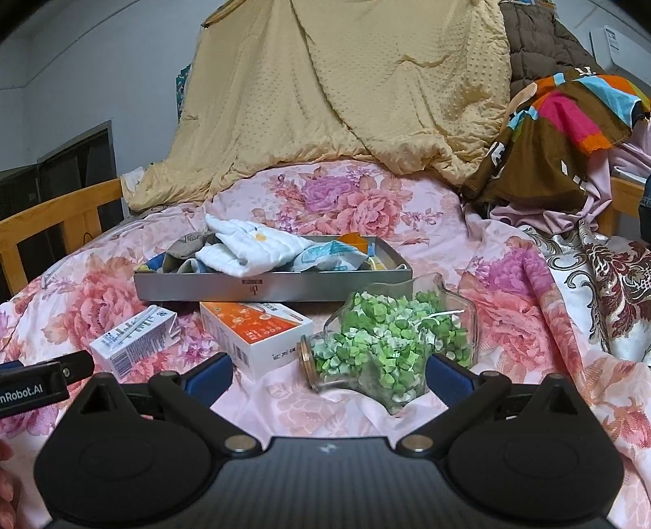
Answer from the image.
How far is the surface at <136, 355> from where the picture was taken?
279 mm

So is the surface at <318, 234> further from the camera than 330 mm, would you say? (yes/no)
yes

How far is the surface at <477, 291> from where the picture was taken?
359 mm

